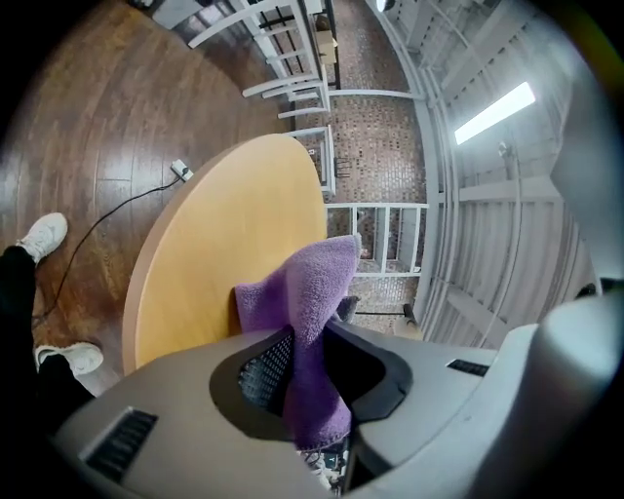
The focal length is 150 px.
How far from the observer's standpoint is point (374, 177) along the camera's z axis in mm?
2205

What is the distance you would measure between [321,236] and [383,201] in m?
2.133

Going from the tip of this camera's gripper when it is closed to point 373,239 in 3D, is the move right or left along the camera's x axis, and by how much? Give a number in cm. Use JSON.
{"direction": "right", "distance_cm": 104.5}

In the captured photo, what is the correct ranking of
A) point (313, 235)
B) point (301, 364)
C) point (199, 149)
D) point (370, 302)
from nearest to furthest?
point (301, 364)
point (313, 235)
point (199, 149)
point (370, 302)

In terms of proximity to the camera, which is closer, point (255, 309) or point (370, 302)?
point (255, 309)

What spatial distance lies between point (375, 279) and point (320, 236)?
2.330 metres

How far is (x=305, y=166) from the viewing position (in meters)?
0.333

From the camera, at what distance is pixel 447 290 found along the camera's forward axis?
1.832 m

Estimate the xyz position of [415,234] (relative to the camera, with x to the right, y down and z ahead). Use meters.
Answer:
(1.353, -0.168, 1.685)

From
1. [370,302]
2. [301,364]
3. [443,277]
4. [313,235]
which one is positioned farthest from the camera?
[370,302]

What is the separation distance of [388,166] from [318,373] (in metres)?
2.805

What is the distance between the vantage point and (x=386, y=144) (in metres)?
2.047

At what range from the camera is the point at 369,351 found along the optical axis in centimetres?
6.6

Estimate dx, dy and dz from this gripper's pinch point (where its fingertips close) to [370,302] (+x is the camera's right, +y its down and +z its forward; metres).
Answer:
(1.108, 1.008, 2.512)

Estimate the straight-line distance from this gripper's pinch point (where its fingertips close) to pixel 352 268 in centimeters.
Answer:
4.4

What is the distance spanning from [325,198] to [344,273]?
2.459 metres

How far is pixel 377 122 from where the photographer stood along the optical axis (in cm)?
198.0

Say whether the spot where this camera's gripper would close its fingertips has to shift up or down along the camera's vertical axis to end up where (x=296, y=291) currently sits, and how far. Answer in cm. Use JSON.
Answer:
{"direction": "up", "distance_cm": 2.2}

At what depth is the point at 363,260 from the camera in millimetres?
2467

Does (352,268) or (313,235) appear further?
(313,235)

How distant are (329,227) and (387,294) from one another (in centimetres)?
167.5

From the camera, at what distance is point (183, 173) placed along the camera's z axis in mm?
616

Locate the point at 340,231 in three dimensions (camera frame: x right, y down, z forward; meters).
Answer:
(0.492, -0.269, 2.459)

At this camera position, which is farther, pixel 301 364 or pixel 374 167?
pixel 374 167

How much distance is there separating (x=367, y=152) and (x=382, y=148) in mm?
286

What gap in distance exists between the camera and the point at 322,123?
2.152 m

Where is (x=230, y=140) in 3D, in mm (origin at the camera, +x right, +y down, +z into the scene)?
(-683, -901, 993)
